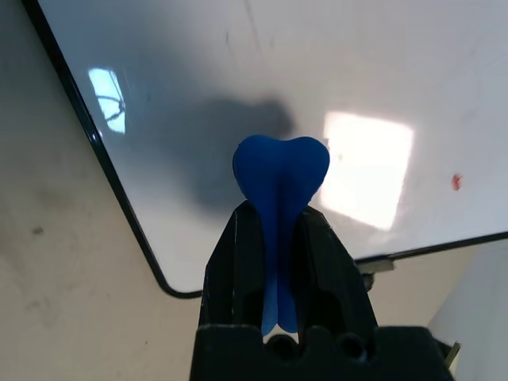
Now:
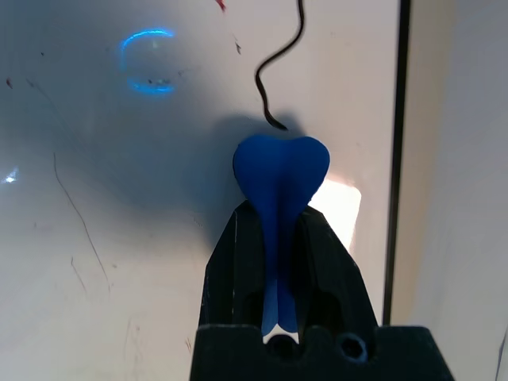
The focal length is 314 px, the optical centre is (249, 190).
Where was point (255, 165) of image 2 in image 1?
moved
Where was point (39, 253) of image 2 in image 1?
[185, 22]
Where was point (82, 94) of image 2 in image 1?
out of view
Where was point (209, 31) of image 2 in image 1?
out of view
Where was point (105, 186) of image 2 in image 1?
out of view
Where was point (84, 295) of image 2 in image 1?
[230, 83]
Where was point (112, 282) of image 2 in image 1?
[261, 64]
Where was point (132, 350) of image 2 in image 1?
hidden
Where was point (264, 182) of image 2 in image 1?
moved
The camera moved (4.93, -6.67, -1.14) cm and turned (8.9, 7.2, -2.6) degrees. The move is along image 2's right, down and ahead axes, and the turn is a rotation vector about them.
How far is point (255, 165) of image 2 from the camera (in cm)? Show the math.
Same point in image 1: it moved, so can't triangulate
Depth by eye ≈ 11.0 cm
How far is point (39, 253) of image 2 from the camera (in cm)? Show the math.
Same point in image 1: (185, 22)
Lens distortion: small
Corrected for the turn = (185, 22) rotated by (-8.9, -7.2, 2.6) degrees = (155, 73)
Disparity in y = 73 - 253 = -180 px
Pixels from centre = 73 - 190 = -117 px
Depth = (focal length × move down - pixels from centre × move ahead) / disparity = (314 × (-6.67) - (-117) × (-1.14)) / (-180) = (-2094.38 - 133.38) / (-180) = -2227.76 / (-180) = 12.4 cm
